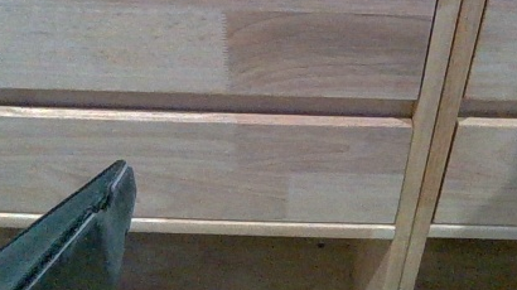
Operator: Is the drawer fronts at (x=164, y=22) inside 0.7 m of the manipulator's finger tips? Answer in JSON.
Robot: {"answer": true}
